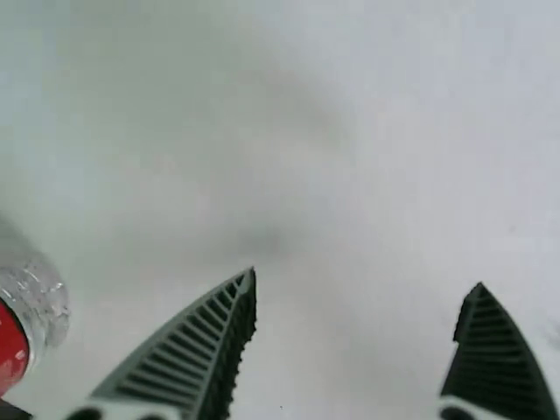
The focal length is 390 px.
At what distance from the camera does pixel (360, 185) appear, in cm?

17.7 cm.

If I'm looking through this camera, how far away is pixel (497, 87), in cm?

16.0 cm.

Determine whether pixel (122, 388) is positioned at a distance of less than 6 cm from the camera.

No.

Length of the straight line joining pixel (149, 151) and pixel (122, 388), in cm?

12.8 cm.

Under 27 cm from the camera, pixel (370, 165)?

Yes.

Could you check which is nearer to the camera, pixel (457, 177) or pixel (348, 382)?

Pixel (457, 177).

